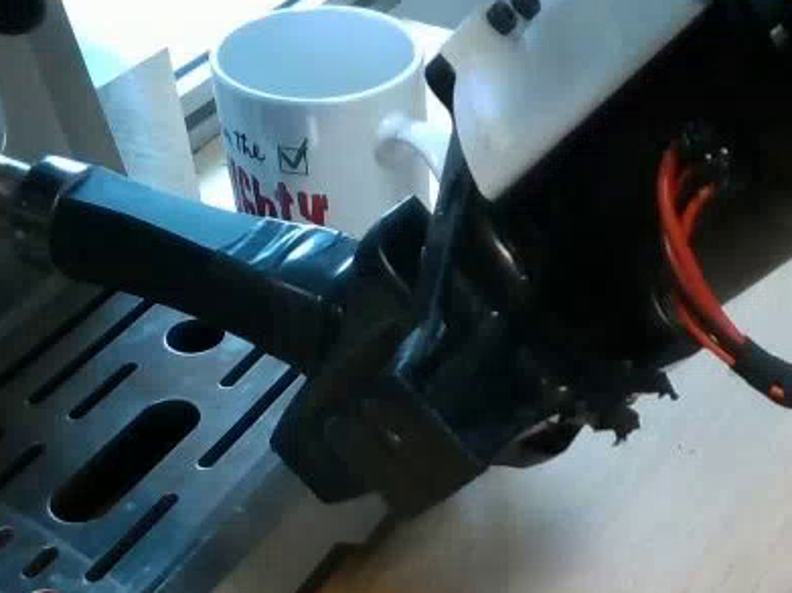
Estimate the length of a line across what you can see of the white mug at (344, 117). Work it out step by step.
Actual size ≈ 7.9 cm
Endpoints: (224, 140), (427, 103)
Size in the image = √((427 - 224)² + (140 - 103)²) = 206 px
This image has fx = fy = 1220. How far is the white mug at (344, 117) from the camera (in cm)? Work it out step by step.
Depth = focal length × actual size / size in the image = 1220 × 7.9 / 206 = 46.8 cm
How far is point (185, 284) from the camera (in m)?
0.269
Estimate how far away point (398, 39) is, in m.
0.492
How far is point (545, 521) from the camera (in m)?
0.427
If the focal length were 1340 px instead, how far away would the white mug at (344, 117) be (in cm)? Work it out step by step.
Depth = focal length × actual size / size in the image = 1340 × 7.9 / 206 = 51.4 cm
